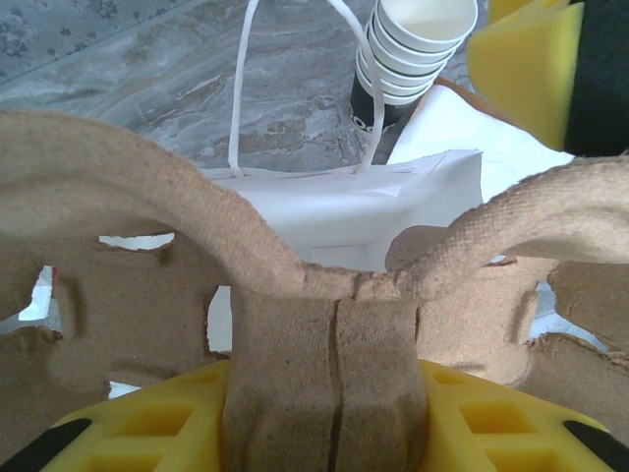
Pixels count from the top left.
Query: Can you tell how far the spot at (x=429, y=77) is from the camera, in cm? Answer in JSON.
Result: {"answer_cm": 37.9}
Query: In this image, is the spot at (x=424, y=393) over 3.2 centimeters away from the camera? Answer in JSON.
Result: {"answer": true}
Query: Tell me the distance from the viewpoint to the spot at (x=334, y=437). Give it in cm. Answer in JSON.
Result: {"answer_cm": 6.1}
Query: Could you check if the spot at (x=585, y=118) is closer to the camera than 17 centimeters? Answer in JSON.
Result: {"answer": true}
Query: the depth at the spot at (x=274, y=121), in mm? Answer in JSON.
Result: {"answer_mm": 496}
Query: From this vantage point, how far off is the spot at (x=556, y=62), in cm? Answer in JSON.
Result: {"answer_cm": 8.9}
